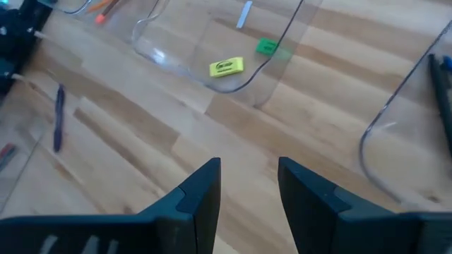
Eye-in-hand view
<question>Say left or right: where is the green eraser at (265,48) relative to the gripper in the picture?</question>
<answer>right</answer>
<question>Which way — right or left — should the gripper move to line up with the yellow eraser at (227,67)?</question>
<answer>left</answer>
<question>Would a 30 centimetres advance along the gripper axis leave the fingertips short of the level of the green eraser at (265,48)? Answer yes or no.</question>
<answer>no</answer>
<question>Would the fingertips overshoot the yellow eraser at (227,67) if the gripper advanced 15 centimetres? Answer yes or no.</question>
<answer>no</answer>
